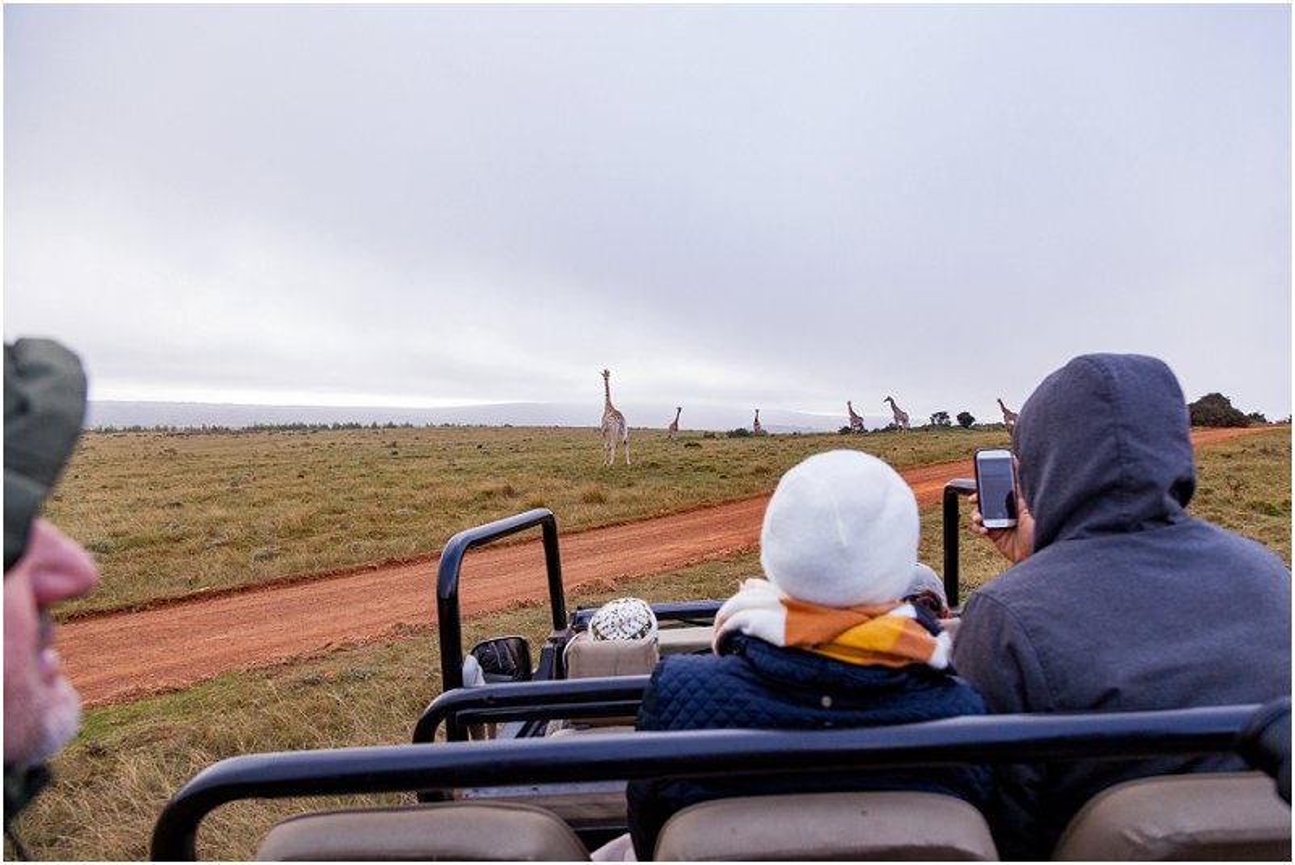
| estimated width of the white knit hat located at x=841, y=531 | 0.20 m |
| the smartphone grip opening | 0.07 m |
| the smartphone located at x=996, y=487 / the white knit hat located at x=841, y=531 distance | 0.67 m |
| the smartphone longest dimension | 0.14 m |
